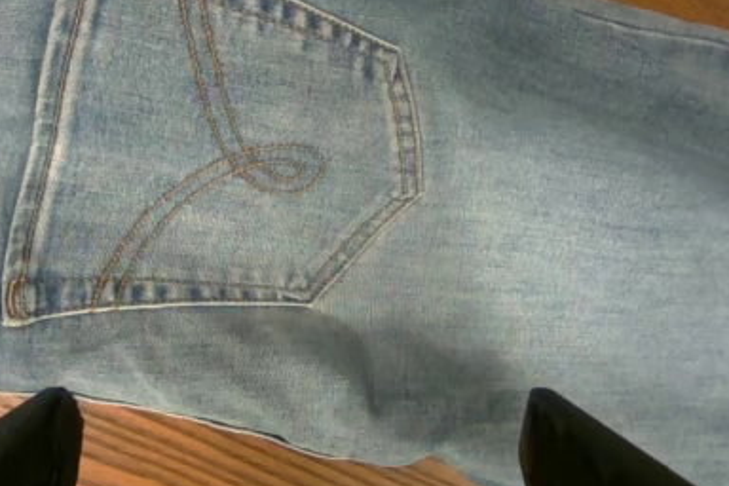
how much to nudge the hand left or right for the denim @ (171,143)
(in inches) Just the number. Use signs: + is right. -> -2.0
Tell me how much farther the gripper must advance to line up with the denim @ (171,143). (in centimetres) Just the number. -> 15.8
